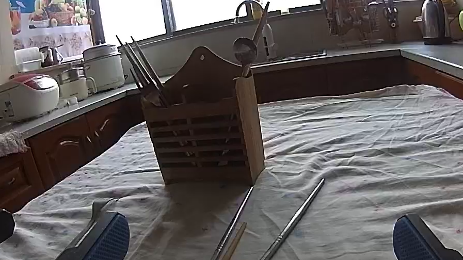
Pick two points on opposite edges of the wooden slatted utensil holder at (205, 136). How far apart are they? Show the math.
True span ~ 18.7 cm
Opposite edges: (192, 52), (210, 181)
Apparent span = sqrt((210 - 192)**2 + (181 - 52)**2) = 130 px
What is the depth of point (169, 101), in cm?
45.5
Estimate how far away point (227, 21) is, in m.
2.162
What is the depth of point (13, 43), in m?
1.499
